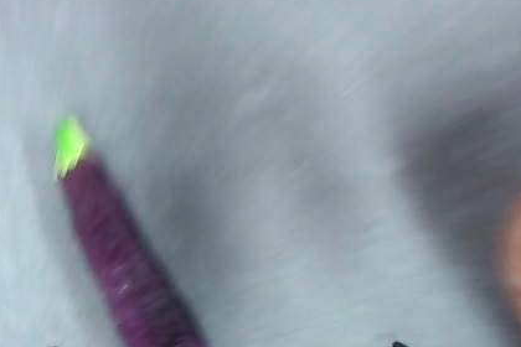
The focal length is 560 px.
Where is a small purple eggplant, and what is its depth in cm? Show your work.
Position in the image: (133, 280)
Opposite edges: (93, 273), (145, 243)
Span in pixels = √((145 - 93)² + (273 - 243)²) = 60 px
Actual span ≈ 3.4 cm
Distance = focal length · actual span / span in pixels = 560 · 3.4 / 60 = 31.7 cm
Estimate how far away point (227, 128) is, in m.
0.358
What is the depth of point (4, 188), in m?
0.353
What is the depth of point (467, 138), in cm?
35.3
